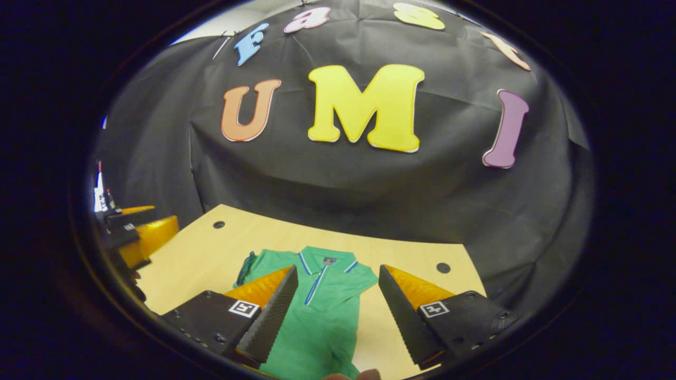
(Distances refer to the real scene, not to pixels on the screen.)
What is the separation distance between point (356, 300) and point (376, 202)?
1.165ft

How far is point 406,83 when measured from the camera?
1.158 ft

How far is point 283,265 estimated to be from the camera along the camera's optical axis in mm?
412

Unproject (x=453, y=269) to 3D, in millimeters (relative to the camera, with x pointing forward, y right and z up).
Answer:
(408, 378, -281)

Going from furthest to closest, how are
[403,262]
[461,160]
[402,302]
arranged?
[403,262], [461,160], [402,302]

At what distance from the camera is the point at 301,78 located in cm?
43.9

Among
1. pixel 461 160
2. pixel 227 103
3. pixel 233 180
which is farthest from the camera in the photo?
pixel 233 180

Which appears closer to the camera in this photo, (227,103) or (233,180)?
(227,103)

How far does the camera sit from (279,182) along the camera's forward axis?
2.046 ft

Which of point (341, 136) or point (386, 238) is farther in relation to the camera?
point (386, 238)

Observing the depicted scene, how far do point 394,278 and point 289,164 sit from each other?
552 millimetres

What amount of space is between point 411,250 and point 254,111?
2.653ft

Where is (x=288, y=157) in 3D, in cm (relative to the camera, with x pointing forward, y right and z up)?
(56.5, -17.9, 15.0)

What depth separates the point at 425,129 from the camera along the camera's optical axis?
0.399 metres

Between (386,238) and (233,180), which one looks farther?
(233,180)

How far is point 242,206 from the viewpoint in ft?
2.482

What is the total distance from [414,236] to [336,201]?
1.105 ft

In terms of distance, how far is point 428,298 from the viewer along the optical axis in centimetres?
7.6

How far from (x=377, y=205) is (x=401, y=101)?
38.9 cm

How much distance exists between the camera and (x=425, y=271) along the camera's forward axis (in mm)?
421

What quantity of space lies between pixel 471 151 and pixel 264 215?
2.839ft

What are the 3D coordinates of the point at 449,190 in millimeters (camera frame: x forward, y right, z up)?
(462, 356, 16)

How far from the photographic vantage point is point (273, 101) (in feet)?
1.599
